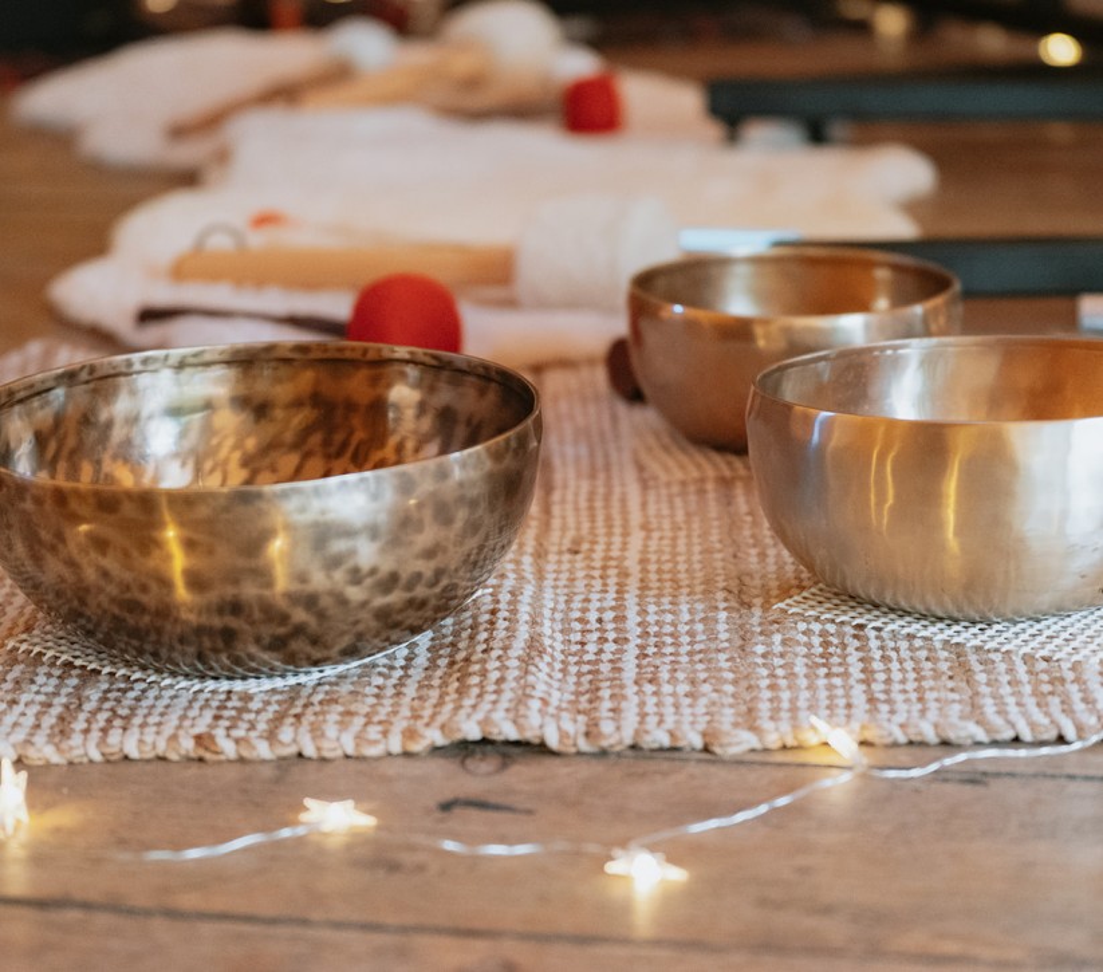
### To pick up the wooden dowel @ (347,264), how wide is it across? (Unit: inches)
0.8 inches

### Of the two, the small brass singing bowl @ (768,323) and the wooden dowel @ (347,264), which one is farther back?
the wooden dowel

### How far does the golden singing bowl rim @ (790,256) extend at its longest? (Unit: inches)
5.9 inches

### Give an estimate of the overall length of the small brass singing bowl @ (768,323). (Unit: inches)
5.7 inches

